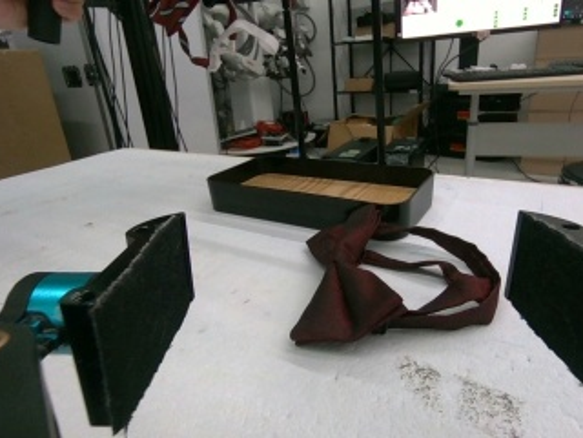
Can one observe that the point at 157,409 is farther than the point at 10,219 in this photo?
No

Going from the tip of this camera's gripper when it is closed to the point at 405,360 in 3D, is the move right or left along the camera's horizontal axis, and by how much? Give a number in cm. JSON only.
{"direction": "right", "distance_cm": 4.0}

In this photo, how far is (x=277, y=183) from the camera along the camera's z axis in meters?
0.416

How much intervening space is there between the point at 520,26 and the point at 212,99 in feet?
5.945

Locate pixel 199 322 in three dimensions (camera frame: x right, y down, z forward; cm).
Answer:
(-5.1, 5.8, 22.5)

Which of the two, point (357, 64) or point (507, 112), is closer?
point (507, 112)

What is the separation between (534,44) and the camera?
7.905ft

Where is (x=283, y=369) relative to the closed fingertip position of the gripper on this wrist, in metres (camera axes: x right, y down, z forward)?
(-0.017, 0.064, 0.073)

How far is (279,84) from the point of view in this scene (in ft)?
10.904

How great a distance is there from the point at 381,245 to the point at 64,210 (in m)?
0.340

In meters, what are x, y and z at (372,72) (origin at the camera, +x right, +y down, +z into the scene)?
(0.647, -1.166, 3.114)

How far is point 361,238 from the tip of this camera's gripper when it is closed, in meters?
0.143

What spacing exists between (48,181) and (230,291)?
434mm

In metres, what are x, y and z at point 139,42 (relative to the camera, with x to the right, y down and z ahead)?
(-0.517, -0.600, 1.365)

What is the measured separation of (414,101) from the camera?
9.739 feet

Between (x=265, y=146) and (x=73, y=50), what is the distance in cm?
133.7

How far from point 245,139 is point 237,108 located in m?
0.366

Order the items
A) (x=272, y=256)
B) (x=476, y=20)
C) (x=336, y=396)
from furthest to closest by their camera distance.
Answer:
(x=476, y=20) > (x=272, y=256) > (x=336, y=396)

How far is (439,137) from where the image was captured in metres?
2.754

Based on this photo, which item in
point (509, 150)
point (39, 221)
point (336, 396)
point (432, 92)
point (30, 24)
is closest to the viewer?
point (336, 396)

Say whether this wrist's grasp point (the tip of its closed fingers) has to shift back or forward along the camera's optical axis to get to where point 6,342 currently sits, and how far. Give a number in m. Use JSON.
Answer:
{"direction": "back", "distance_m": 0.054}

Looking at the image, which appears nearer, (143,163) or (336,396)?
(336,396)

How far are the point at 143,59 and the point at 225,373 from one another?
4.714ft

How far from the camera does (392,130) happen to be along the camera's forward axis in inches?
92.12

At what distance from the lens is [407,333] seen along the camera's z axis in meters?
0.200

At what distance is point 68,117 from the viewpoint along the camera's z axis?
2.241 meters

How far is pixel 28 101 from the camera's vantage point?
178.0 centimetres
